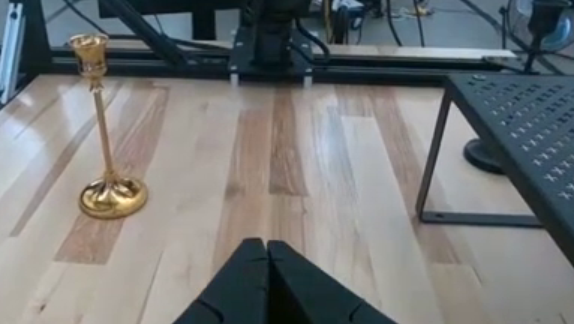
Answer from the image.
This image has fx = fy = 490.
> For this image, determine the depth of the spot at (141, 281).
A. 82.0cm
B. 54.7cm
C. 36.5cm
C.
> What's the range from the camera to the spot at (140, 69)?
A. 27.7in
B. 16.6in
A.
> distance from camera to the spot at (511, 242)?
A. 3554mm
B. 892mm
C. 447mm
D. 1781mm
C.
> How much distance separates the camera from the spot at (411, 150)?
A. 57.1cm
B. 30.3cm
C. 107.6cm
A.
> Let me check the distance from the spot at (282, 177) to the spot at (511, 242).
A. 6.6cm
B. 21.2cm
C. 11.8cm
B.
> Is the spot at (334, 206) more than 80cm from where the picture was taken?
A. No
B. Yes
A.
